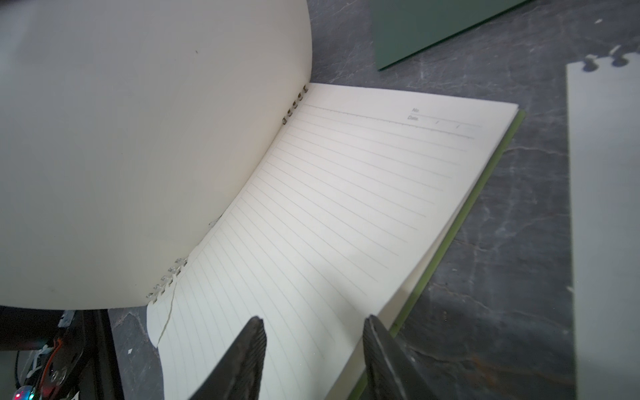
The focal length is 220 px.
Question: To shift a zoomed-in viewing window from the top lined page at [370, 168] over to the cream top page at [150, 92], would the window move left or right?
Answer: left

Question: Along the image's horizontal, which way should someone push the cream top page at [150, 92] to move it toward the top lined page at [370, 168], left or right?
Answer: right

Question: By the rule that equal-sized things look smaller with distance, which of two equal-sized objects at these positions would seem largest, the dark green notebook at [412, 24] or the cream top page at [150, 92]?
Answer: the cream top page

